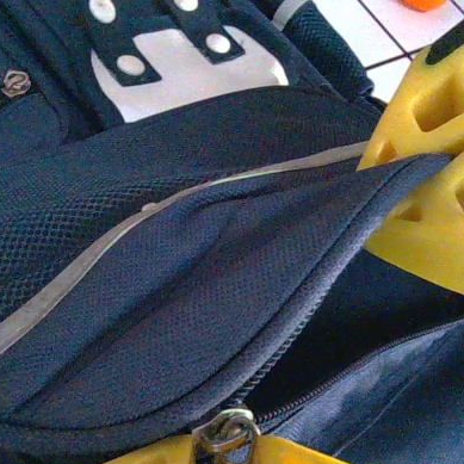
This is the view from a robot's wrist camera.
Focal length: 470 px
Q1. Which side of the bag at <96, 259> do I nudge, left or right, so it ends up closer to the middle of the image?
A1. Left.

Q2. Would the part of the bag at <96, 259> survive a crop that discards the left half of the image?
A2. No.

